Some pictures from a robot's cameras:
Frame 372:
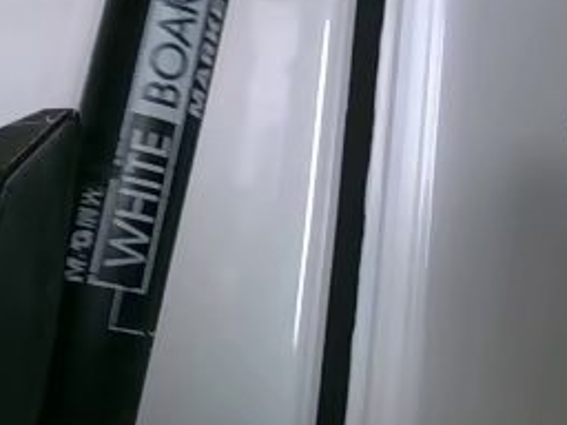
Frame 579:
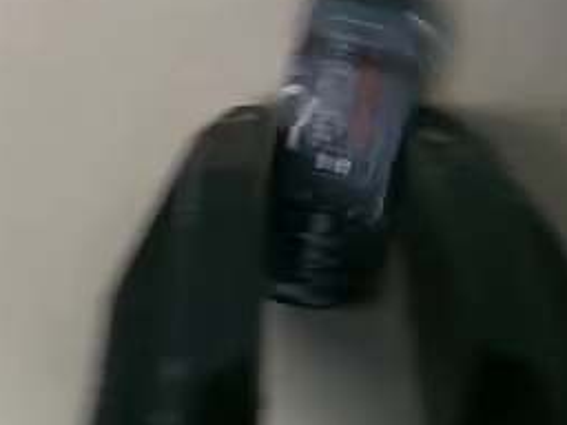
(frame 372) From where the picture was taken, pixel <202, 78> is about 0.13 meters away.
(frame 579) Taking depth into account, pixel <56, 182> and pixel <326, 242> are 0.04 meters apart.
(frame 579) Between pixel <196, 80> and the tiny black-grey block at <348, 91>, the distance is 0.03 meters.
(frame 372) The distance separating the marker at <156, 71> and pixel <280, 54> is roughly 0.05 meters.
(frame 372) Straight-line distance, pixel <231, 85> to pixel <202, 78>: 0.03 meters.
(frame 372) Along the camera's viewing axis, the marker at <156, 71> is 0.13 meters out.
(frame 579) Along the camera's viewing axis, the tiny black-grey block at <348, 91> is 0.11 meters out.
